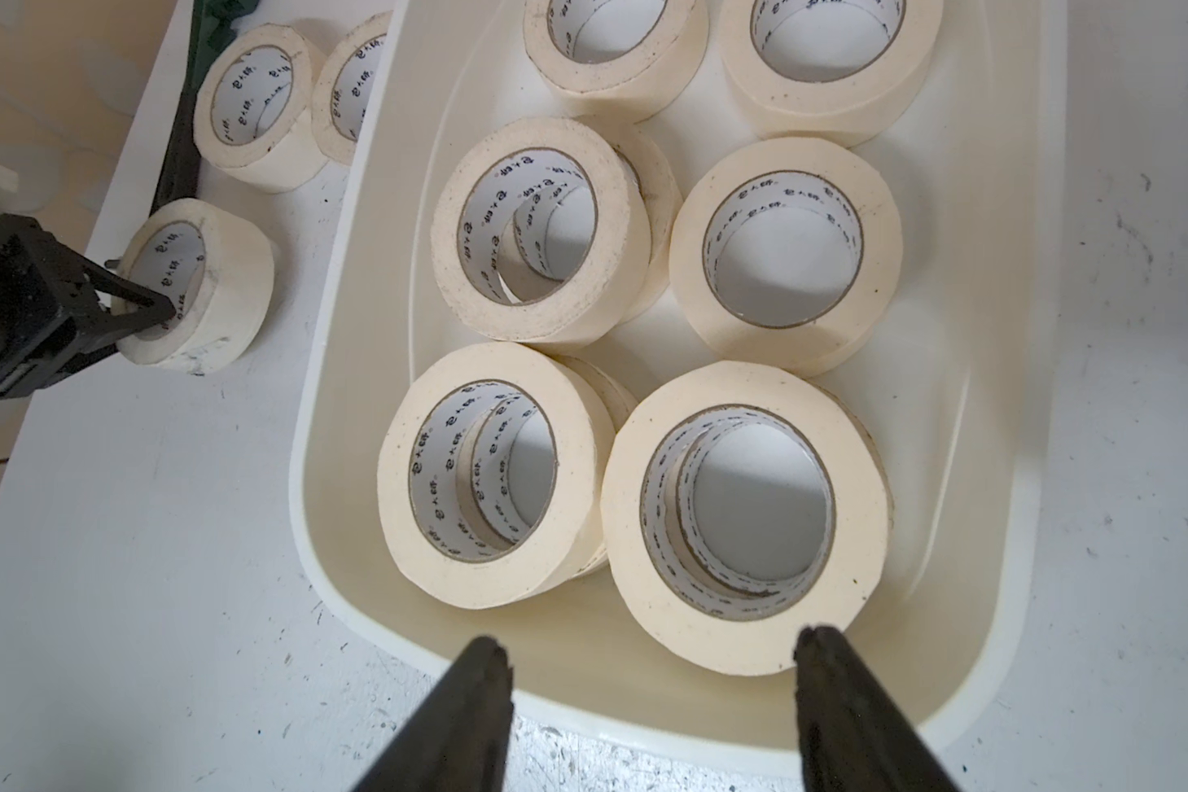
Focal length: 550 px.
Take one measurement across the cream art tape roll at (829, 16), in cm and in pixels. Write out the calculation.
Real size ≈ 11.7 cm
Edges: (719, 15), (935, 40)
Size in the image = √((935 − 719)² + (40 − 15)²) = 217 px
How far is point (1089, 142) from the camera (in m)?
0.288
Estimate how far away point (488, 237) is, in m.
0.320
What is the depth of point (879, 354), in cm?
29.3
